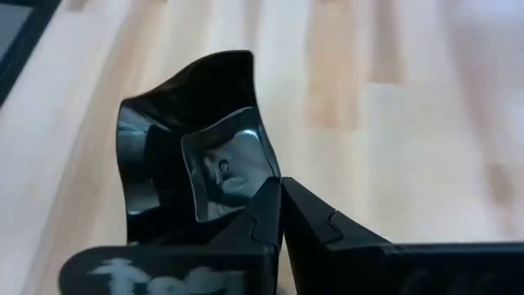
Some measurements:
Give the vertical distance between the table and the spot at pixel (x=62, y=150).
0.0 centimetres
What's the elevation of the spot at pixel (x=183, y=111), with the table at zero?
6.5 centimetres
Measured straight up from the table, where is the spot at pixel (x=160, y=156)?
5.1 centimetres
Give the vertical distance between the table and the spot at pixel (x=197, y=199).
5.0 centimetres
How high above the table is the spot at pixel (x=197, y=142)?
6.0 centimetres
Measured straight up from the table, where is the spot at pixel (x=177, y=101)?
6.7 centimetres
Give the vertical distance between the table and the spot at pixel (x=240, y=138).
6.7 centimetres
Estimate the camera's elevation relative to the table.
18.0 centimetres
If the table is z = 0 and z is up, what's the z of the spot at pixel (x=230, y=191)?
5.9 centimetres
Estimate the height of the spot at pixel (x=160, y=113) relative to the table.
6.1 centimetres
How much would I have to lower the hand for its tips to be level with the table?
7.3 centimetres
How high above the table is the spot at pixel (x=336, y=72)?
0.0 centimetres
